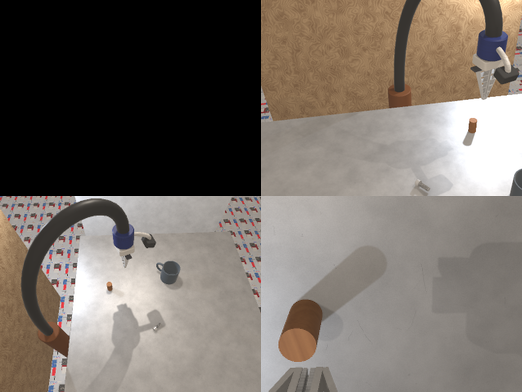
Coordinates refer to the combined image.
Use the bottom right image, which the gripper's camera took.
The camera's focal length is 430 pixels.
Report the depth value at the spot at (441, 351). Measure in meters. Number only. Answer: 0.351
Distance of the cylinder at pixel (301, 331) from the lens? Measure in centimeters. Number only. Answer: 28.6
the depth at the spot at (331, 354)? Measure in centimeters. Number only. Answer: 34.7
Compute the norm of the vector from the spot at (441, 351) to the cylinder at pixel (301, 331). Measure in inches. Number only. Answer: 4.7
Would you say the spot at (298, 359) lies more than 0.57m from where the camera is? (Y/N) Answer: N
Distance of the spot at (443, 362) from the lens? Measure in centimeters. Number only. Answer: 35.6
